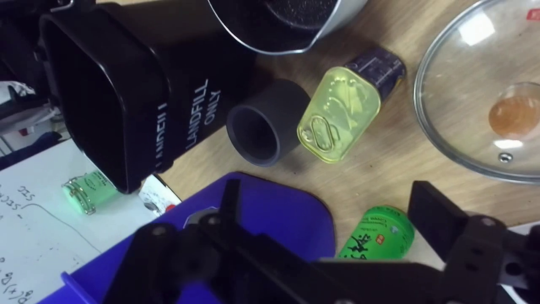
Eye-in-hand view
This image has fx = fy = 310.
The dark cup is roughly 0.080 m across.
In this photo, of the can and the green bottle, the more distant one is the green bottle.
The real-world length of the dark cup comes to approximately 0.120 m.
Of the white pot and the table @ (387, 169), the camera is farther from the table.
